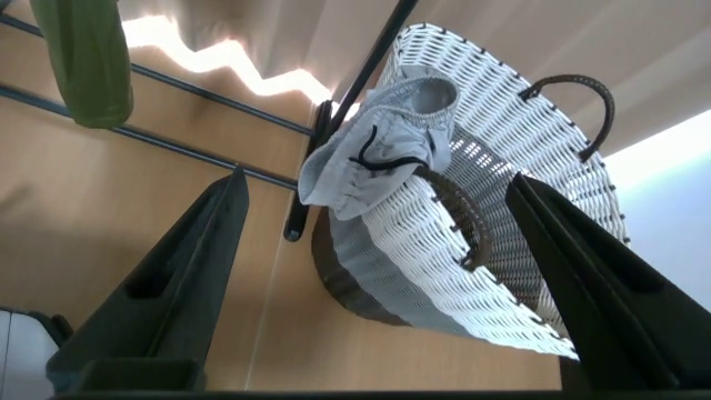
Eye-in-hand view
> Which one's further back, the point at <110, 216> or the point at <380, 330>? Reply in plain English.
Given the point at <110, 216> and the point at <380, 330>, the farther one from the lens is the point at <380, 330>.
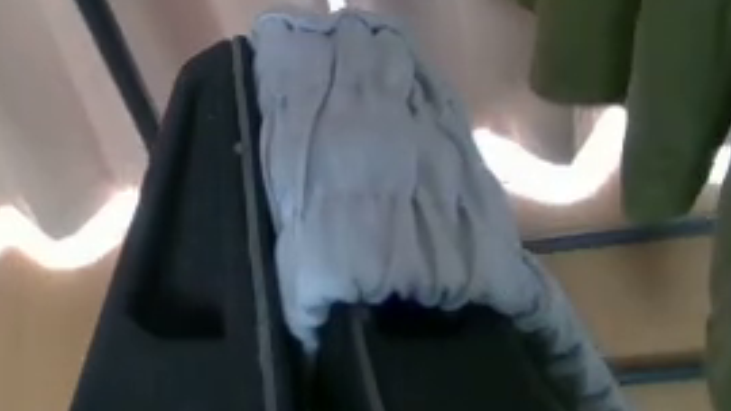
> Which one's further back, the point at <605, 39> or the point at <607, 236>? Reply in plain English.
Given the point at <605, 39> and the point at <607, 236>, the farther one from the lens is the point at <607, 236>.
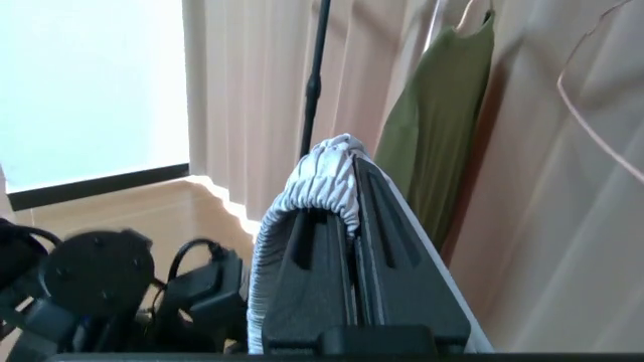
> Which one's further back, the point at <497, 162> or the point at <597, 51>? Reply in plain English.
Given the point at <497, 162> and the point at <597, 51>, the farther one from the lens is the point at <497, 162>.
